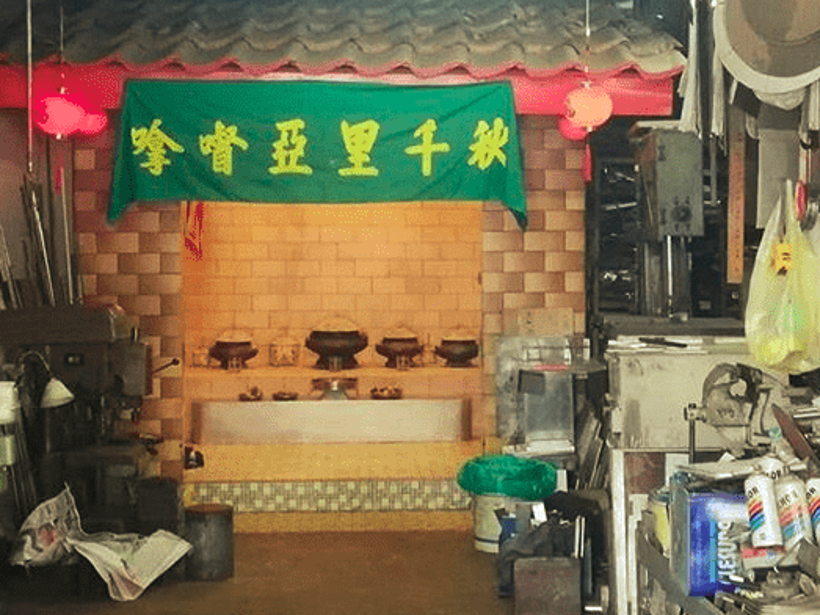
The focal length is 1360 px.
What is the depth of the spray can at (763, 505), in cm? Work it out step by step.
Edge pixels: (755, 471), (767, 547)
Real size ≈ 29.4 cm
Size in the image = √((767 - 755)² + (547 - 471)²) = 77 px
Depth = focal length · real size / size in the image = 1360 · 29.4 / 77 = 519.3 cm
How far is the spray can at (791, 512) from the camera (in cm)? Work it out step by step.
Edge pixels: (784, 474), (796, 546)
Real size ≈ 27.6 cm
Size in the image = √((796 - 784)² + (546 - 474)²) = 73 px
Depth = focal length · real size / size in the image = 1360 · 27.6 / 73 = 514.2 cm
